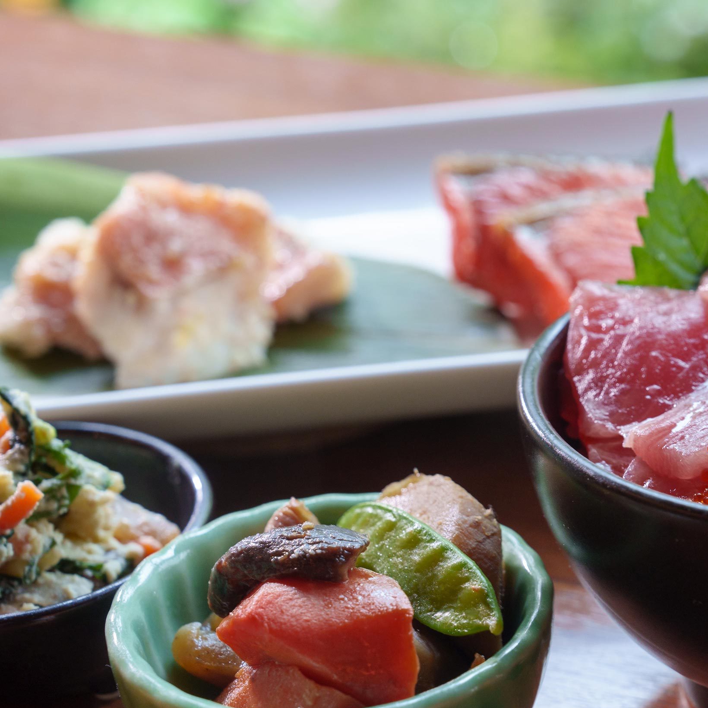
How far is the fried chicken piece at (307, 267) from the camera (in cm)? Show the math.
Endpoints: (279, 226), (279, 321)
Physical size ≈ 2.7 cm
Apparent size = 321 − 226 = 95 px
Focal length ≈ 2970 px
Distance from the camera = focal length × physical size ÷ apparent size = 2970 × 2.7 ÷ 95 = 84.4 cm
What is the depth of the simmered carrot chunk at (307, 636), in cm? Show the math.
Endpoints: (219, 623), (415, 691)
Physical size ≈ 3.8 cm
Apparent size = √((415 − 219)² + (691 − 623)²) = 207 px
Distance from the camera = focal length × physical size ÷ apparent size = 2970 × 3.8 ÷ 207 = 54.5 cm
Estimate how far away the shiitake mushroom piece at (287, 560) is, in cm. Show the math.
Endpoints: (209, 584), (367, 538)
Physical size ≈ 3.1 cm
Apparent size = √((367 − 209)² + (584 − 538)²) = 165 px
Distance from the camera = focal length × physical size ÷ apparent size = 2970 × 3.1 ÷ 165 = 55.8 cm
